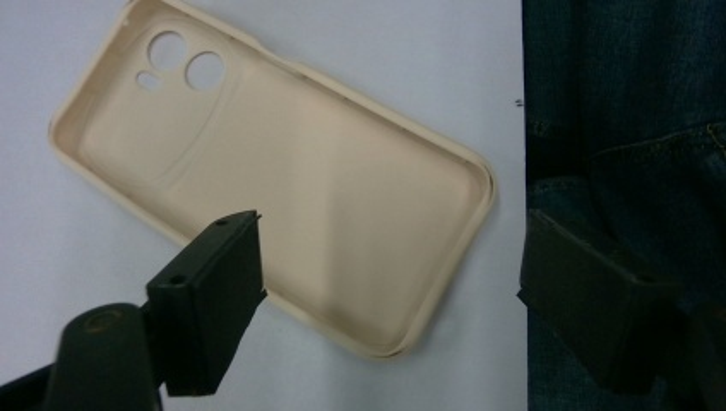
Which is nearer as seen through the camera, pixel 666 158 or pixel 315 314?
pixel 315 314

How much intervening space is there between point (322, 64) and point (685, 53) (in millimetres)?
161

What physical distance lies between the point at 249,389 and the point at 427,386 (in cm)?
6.7

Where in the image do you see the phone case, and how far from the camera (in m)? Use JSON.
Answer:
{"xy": [283, 187], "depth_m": 0.150}

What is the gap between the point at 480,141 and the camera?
5.66 inches

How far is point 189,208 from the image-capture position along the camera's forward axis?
6.00 inches

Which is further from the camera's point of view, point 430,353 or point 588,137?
point 588,137

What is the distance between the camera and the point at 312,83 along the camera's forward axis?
0.508 feet

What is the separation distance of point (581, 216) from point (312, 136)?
155 mm

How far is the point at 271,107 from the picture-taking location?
0.508 ft

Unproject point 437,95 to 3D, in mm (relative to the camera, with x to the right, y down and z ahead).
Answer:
(30, -44, 148)

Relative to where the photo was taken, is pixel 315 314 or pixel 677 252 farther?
pixel 677 252

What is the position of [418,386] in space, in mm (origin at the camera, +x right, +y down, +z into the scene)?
(20, 65, 134)

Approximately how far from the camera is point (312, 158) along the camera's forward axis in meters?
0.150

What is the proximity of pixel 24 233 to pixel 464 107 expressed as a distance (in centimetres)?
19.3

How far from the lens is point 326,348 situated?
14.0cm

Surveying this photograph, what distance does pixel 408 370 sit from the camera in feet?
0.445

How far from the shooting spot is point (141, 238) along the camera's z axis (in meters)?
0.153
